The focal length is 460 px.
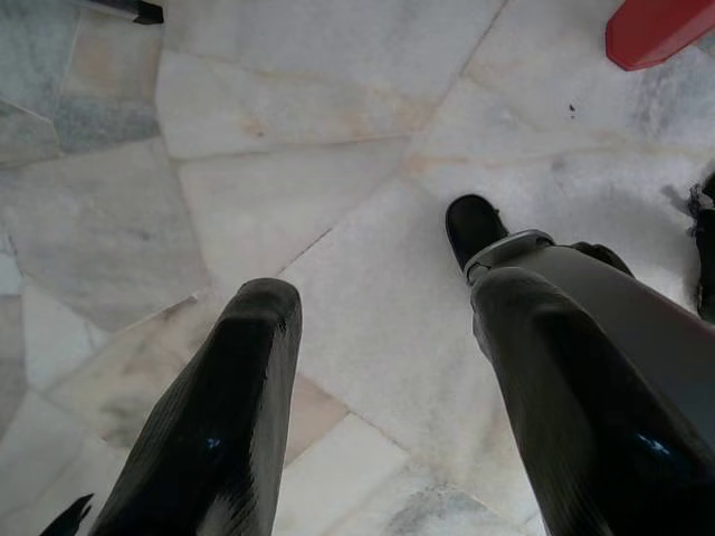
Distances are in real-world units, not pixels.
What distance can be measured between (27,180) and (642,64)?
880mm

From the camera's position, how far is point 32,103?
682 mm

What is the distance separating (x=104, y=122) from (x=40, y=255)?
0.24m

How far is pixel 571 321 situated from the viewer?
2.86 inches

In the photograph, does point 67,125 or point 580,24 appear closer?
point 580,24

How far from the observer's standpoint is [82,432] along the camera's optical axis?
2.490 feet

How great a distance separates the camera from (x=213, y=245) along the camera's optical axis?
0.67m

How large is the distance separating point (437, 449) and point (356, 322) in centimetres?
22.1

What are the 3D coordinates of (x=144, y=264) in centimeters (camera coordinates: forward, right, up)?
(69.1, -33.2, 0.7)

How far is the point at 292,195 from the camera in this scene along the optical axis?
2.110 ft

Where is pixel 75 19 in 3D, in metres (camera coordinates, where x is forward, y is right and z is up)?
(0.653, -0.414, 0.359)

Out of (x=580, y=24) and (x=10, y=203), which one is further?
(x=10, y=203)

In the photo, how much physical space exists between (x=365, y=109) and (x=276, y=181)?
0.16 meters

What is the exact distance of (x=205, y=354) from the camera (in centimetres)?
6.7

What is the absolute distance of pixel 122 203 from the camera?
682 millimetres

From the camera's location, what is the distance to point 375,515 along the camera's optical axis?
696mm

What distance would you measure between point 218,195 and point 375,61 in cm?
28.8

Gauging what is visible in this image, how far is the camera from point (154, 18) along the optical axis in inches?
24.71

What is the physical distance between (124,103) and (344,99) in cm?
32.5

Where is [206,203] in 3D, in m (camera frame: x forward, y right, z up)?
(0.662, -0.228, 0.094)
